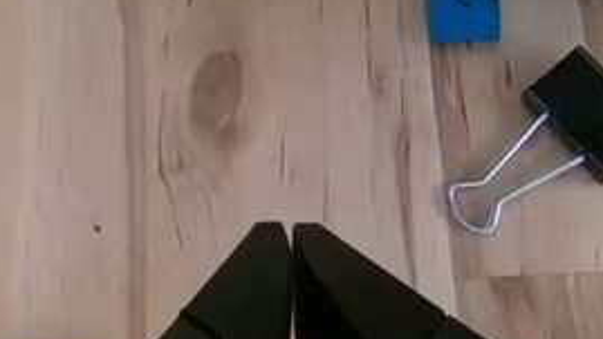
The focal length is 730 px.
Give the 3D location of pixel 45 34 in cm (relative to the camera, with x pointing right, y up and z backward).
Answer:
(-8.6, 4.5, -23.4)

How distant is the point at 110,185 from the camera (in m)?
0.221

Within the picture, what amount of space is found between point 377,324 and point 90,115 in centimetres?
17.4

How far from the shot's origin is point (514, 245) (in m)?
0.206

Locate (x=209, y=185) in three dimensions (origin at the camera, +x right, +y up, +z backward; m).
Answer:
(-0.028, -0.005, -0.218)

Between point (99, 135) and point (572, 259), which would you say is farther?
point (99, 135)

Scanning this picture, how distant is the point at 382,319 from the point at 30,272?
0.562ft

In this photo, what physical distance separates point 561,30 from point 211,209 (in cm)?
11.4

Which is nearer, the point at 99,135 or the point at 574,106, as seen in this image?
the point at 574,106

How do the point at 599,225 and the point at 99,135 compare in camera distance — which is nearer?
the point at 599,225

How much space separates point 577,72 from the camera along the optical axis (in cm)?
20.1

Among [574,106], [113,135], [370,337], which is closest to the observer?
[370,337]

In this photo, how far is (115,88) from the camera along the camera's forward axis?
8.96 inches

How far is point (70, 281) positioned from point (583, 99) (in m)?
0.155

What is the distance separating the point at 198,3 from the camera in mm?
231

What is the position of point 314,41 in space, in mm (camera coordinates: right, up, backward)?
(4, 39, -224)

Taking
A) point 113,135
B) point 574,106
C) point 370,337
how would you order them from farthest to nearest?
point 113,135, point 574,106, point 370,337

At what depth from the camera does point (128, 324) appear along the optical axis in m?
0.212

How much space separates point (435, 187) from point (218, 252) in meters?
0.065

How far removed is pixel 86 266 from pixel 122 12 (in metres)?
0.083

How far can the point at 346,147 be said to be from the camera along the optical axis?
0.710ft

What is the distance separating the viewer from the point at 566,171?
0.208 m

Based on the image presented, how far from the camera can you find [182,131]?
0.222m
